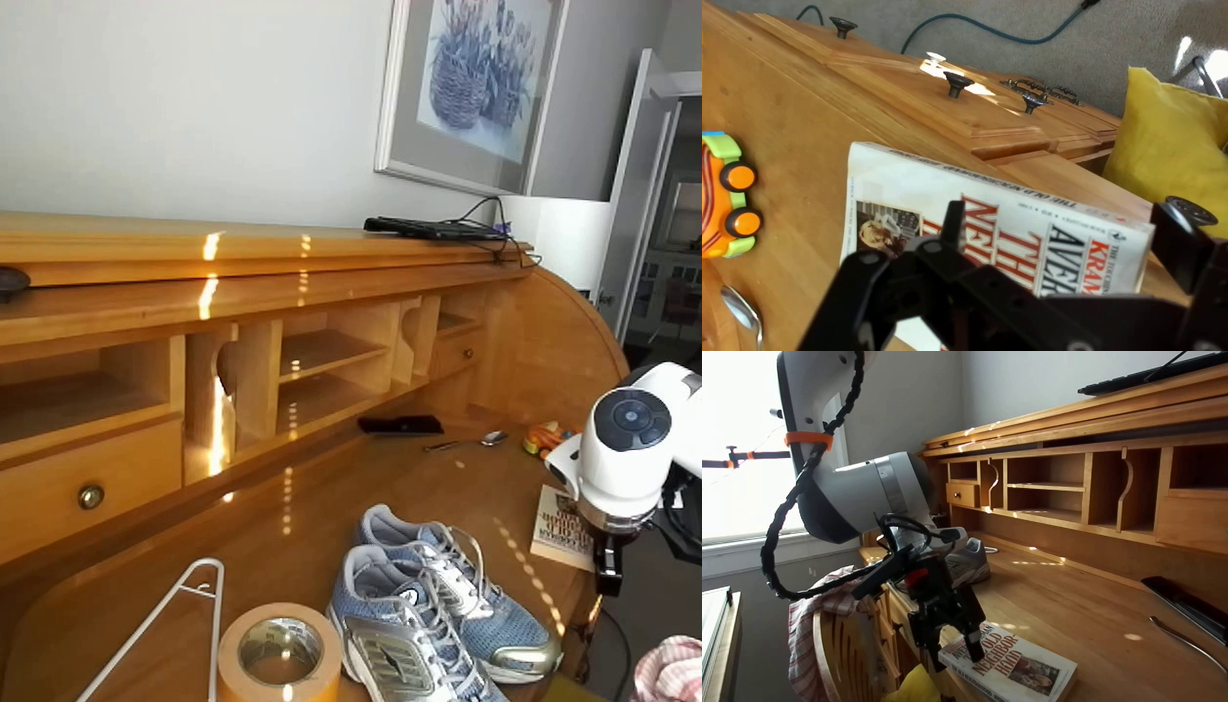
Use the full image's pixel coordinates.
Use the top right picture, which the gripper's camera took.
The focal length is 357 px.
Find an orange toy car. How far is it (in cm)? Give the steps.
Pixel: (709, 200)
Edge pixels: (718, 132), (718, 257)
Span in the image = 257 - 132 = 125 px
Physical span ~ 11.8 cm
Distance from the camera = focal length * physical span / span in the image = 357 * 11.8 / 125 = 33.7 cm
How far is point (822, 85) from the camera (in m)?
0.272
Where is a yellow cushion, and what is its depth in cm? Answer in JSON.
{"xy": [1161, 136], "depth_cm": 37.4}
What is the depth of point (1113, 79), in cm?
86.9
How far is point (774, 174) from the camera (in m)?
0.324
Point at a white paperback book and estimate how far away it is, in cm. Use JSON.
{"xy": [903, 180], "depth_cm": 19.9}
